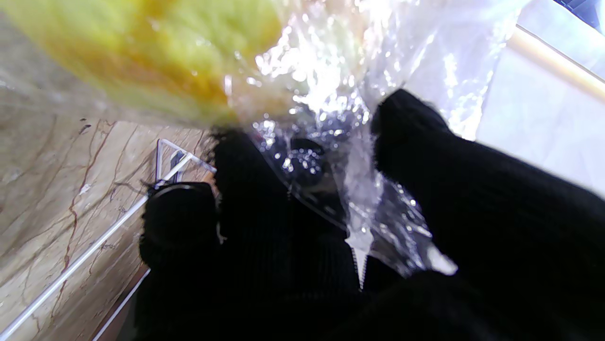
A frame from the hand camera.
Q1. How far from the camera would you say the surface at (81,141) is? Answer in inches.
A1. It's about 5.9 in away.

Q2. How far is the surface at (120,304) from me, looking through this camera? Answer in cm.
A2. Depth: 38.3 cm.

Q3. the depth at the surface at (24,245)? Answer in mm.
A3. Looks like 153 mm.

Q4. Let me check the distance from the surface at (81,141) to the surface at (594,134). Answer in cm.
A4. Best guess: 107.4 cm.

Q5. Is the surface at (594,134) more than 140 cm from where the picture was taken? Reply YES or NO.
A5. NO

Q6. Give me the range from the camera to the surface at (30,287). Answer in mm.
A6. Close to 181 mm.

